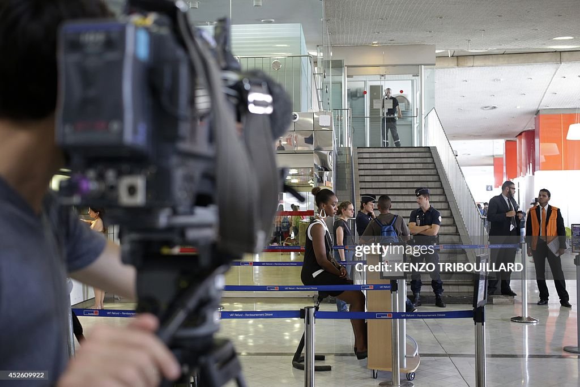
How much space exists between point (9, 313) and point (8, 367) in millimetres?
84

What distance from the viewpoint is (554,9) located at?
13898mm

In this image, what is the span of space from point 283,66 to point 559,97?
1527 cm

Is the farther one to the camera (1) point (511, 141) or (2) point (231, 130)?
(1) point (511, 141)

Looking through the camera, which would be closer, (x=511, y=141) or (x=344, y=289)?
(x=344, y=289)

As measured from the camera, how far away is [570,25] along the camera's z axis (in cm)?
1509

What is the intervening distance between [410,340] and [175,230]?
539 centimetres

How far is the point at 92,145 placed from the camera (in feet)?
1.75

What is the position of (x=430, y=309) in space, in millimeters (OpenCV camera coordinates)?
(2130, 1764, 8938)

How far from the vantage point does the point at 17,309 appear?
0.71 m

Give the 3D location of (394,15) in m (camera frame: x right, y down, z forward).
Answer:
(2.69, -4.60, 15.16)

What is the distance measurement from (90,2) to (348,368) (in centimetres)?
531

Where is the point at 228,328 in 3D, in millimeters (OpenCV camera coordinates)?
(-775, 1708, 7422)

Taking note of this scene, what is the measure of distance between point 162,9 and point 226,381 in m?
0.43

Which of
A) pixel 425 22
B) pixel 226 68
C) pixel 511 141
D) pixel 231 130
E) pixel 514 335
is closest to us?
pixel 231 130

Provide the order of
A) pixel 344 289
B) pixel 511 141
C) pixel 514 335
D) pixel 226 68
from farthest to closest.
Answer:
pixel 511 141
pixel 514 335
pixel 344 289
pixel 226 68

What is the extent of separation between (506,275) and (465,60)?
1324 centimetres

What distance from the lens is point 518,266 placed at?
734 cm

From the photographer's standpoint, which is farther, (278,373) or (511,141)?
(511,141)

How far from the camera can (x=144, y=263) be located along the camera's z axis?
0.65 m

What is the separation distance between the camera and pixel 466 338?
687cm

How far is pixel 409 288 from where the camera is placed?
742cm

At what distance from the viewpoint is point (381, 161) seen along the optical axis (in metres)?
16.2
